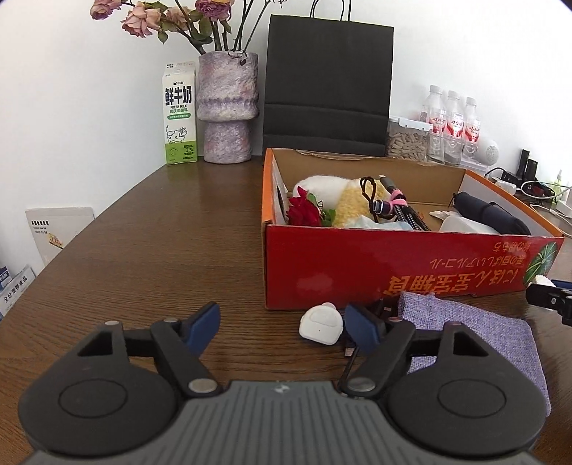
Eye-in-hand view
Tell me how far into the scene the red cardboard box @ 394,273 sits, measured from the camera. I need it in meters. 0.178 m
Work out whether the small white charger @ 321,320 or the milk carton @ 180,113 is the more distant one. The milk carton
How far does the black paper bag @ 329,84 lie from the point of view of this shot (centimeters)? 47.8 cm
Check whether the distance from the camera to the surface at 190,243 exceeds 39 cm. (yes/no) No
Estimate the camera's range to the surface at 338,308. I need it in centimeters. 19.6 cm
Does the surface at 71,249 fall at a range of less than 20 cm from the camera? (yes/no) No
